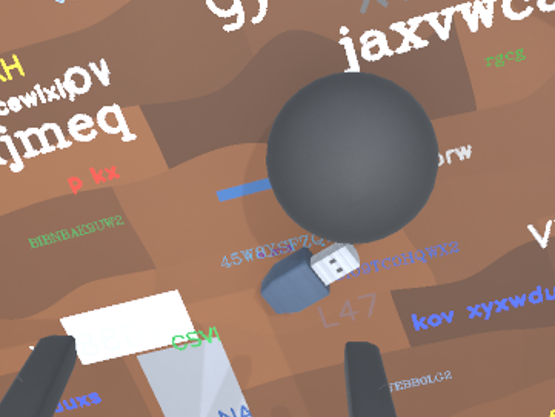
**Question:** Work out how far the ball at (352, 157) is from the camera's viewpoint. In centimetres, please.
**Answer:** The depth is 16.1 cm.

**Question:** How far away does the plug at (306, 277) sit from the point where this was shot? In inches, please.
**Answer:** 8.3 in from the camera.

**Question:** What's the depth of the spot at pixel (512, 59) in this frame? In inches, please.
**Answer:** It's roughly 7.5 in from the lens.

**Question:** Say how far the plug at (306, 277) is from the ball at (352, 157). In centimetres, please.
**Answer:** Around 6.0 cm.

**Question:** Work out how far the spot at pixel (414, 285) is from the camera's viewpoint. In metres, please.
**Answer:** 0.224 m, roughly.

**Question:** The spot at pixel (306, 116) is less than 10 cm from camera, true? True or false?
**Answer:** False.

